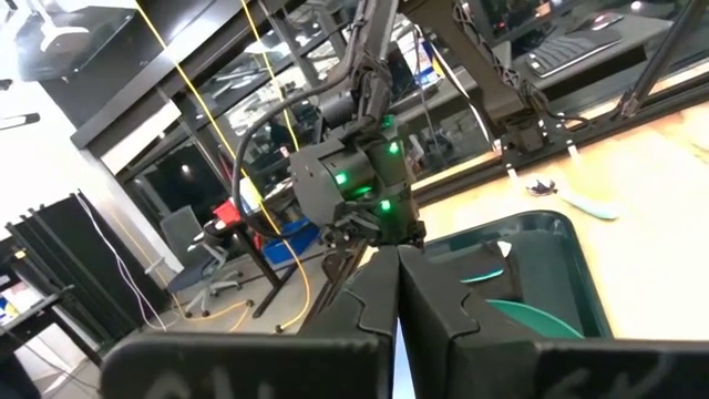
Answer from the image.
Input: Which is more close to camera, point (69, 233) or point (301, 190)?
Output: point (301, 190)
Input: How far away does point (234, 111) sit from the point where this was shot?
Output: about 3.85 m
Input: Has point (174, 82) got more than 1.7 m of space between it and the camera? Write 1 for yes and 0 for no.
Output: 1
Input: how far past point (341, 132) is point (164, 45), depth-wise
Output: about 3.11 m
